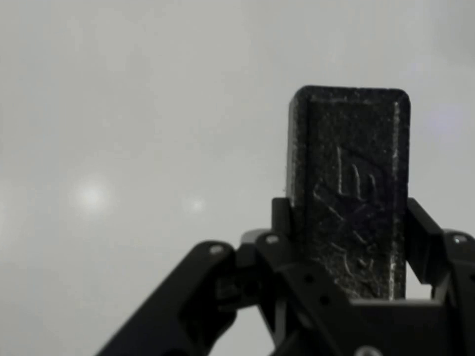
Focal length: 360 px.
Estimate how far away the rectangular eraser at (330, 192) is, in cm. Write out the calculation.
True span ≈ 5.0 cm
Opposite edges: (286, 191), (407, 194)
Apparent span = √((407 − 286)² + (194 − 191)²) = 121 px
Depth = focal length × true span / apparent span = 360 × 5.0 / 121 = 14.9 cm
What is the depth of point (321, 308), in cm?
8.5
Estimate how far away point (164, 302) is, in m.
0.093
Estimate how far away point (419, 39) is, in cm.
29.8
